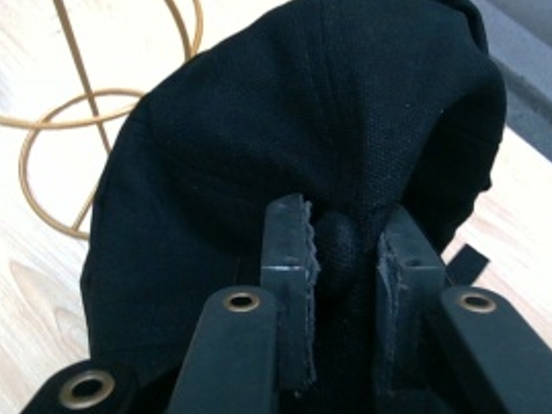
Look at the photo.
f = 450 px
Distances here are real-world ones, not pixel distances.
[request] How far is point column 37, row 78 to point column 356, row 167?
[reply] 44.4 cm
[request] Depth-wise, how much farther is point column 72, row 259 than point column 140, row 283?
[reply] 24.8 cm
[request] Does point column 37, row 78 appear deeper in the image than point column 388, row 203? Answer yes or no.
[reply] yes
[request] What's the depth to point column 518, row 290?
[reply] 41.9 cm
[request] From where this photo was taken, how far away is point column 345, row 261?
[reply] 8.7 cm
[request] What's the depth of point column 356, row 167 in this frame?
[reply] 9.2 cm
